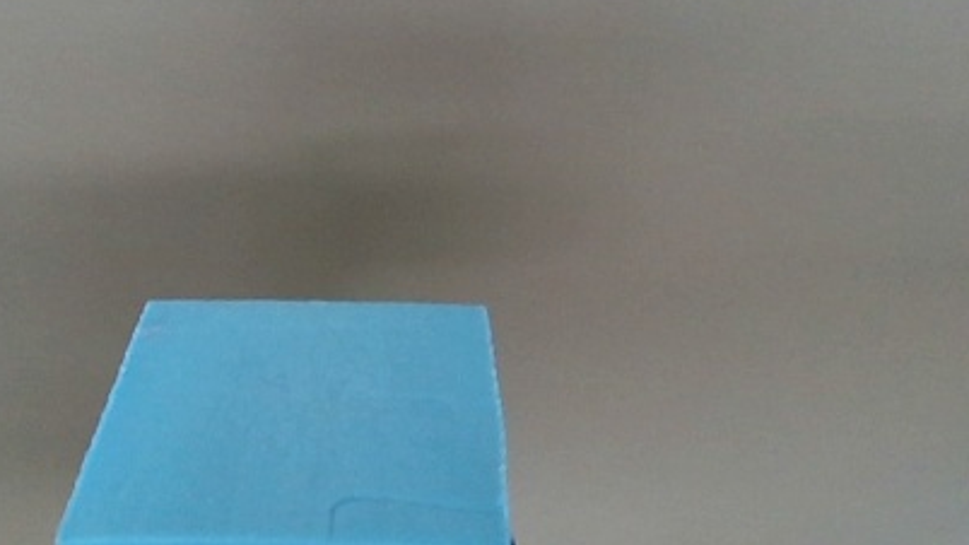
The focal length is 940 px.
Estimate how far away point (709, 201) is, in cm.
34.5
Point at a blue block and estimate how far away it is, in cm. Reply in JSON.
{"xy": [283, 543], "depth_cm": 12.3}
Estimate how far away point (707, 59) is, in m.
0.32
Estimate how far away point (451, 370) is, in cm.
15.6
